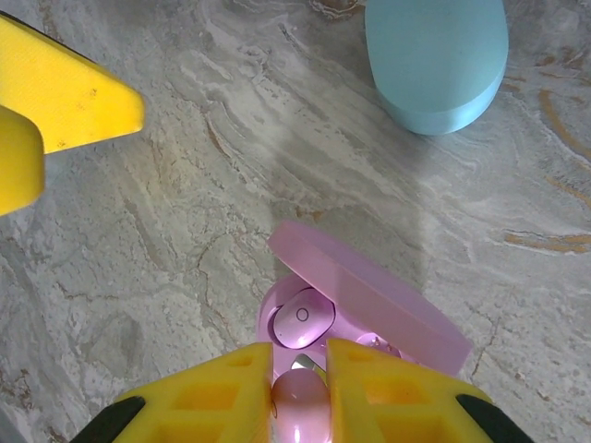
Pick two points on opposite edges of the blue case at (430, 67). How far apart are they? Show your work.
True size ≈ 3.9 cm
Edges: (371, 67), (505, 67)
Size in pixels = 505 - 371 = 134 px
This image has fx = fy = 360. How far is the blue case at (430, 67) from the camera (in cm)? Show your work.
Depth = focal length × true size / size in pixels = 360 × 3.9 / 134 = 10.5 cm
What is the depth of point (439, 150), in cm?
12.8
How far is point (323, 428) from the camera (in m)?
0.082
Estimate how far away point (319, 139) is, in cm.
14.7
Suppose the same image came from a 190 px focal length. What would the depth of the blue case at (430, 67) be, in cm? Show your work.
Depth = focal length × true size / size in pixels = 190 × 3.9 / 134 = 5.5 cm
